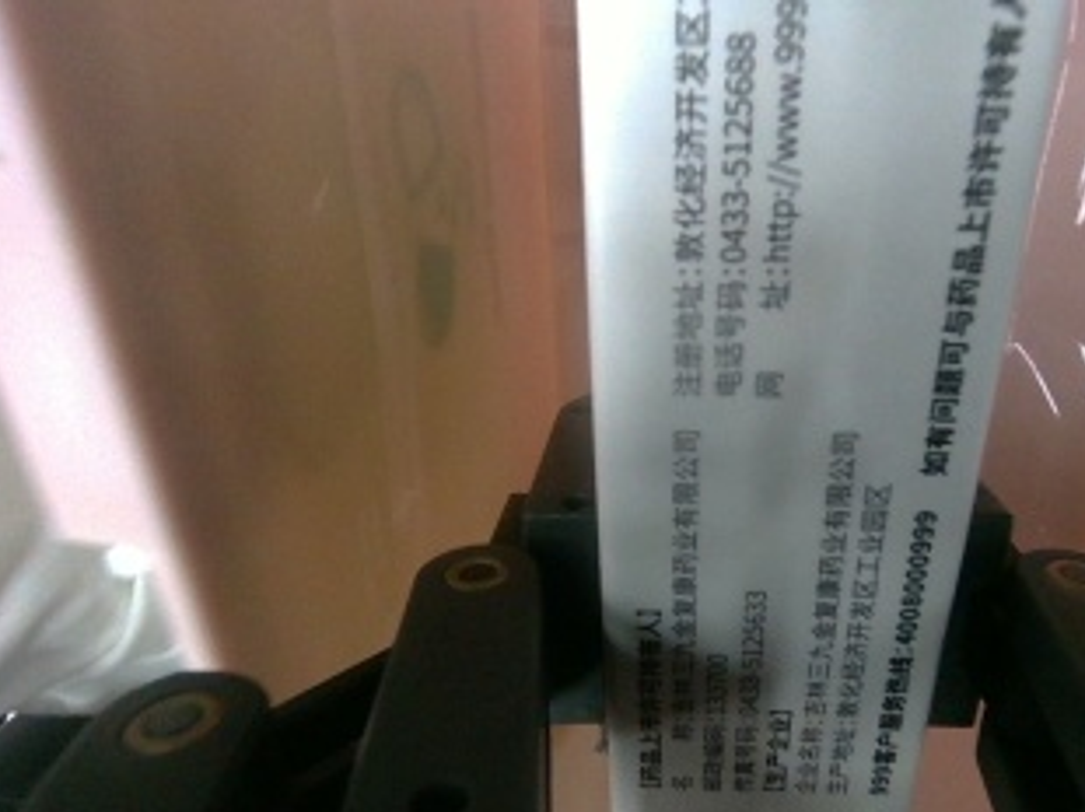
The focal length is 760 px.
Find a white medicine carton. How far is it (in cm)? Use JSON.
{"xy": [810, 316], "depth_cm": 6.1}
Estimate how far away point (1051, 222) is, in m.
0.16
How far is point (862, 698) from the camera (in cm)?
7.8
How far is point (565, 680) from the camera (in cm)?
8.3
